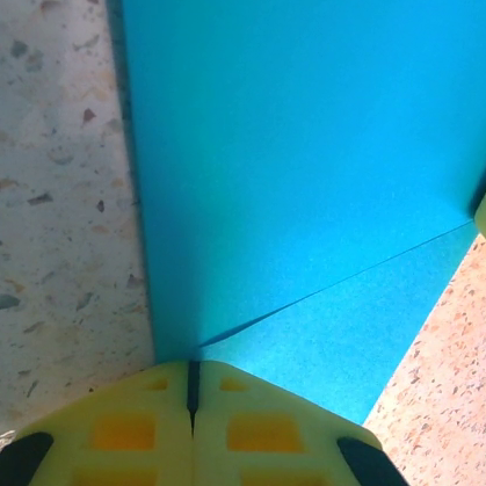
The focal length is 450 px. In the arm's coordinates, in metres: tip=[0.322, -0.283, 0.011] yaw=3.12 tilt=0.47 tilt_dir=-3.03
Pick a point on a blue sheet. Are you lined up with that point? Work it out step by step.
Blue sheet: pixel (328, 88)
Spot straight below the gripper: (190, 378)
Gap right in the image ≈ 0.027 m
Gap up in the image ≈ 0.058 m
Image right, in the arm's axes = (cos(yaw), sin(yaw)) = (cos(3.12), sin(3.12)) = (-1.000, 0.022)
Image up, in the arm's axes = (-sin(yaw), cos(yaw)) = (-0.022, -1.000)
Move = gap right × image right + gap up × image up = 0.027 × (-1.000, 0.022) + 0.058 × (-0.022, -1.000) = (-0.028, -0.057) m
Target = tip + move = (0.322, -0.283) + (-0.028, -0.057) = (0.294, -0.340) m
Length of the move = √((-0.028)² + (-0.057)²) = 0.064 m
Lined up (within 0.02 m)? 0.064 ≥ 0.02, so no
